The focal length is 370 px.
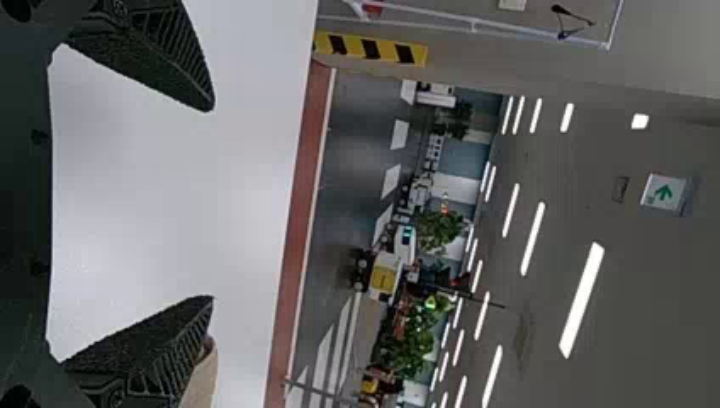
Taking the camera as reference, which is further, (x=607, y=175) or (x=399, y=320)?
(x=399, y=320)

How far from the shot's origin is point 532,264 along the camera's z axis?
5899 millimetres

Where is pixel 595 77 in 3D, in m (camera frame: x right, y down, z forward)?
(1.121, -0.597, 1.738)

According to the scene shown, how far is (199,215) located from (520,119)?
10.32m

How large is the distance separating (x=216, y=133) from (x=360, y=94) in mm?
3815

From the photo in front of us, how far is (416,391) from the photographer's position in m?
11.04

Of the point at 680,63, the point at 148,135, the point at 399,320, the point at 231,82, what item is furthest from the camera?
the point at 399,320

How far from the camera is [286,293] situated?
312.9 centimetres

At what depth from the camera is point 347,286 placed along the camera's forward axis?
5.52 metres

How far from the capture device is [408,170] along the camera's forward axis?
1010.4cm

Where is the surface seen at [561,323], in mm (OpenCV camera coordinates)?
(2317, 1398, 4207)

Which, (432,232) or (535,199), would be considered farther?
(432,232)

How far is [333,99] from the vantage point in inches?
126.07

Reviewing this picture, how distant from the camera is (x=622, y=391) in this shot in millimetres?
2800

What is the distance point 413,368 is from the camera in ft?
33.87

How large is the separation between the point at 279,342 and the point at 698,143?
3559 millimetres

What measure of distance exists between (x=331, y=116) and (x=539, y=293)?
13.205 ft

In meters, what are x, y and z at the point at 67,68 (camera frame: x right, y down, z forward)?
(-0.169, -0.077, 0.210)

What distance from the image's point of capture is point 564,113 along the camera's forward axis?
604.2 centimetres

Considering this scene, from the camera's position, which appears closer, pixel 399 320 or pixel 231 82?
pixel 231 82

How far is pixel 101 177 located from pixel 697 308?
311.6 centimetres

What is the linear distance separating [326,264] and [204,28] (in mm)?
3974

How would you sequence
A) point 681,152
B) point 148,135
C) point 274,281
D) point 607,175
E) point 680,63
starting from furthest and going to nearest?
point 607,175
point 681,152
point 680,63
point 274,281
point 148,135
